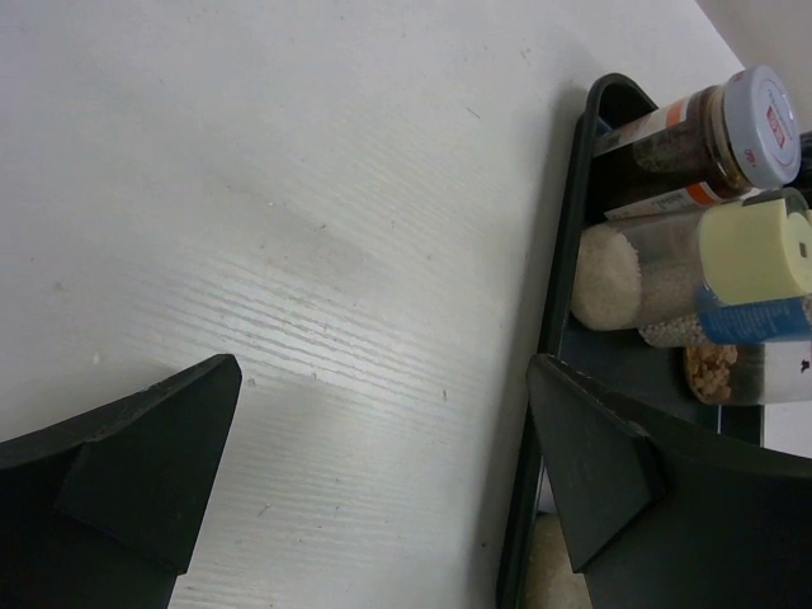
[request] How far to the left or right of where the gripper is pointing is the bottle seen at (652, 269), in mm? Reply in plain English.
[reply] Laterally, the bottle seen at (652, 269) lies away from the gripper tips by 132mm right.
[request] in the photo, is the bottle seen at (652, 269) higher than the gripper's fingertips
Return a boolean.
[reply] True.
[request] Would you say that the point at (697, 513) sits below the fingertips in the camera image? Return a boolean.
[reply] True.
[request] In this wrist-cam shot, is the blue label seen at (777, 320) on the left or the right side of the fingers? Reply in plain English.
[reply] To center on the blue label seen at (777, 320), the arm must translate right.
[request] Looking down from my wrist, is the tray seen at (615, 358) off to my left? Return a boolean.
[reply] False
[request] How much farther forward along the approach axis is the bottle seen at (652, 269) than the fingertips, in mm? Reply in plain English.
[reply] The remaining forward travel before the fingers are even with the bottle seen at (652, 269) is 89mm.
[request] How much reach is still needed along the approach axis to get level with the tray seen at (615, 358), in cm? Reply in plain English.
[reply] In the pointing direction, the distance still to close between the jaws and the tray seen at (615, 358) is 9.1cm.
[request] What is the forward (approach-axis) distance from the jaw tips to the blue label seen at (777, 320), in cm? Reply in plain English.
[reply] Along the gripper's pointing direction, the blue label seen at (777, 320) lies ahead of the fingertips by 7.9cm.
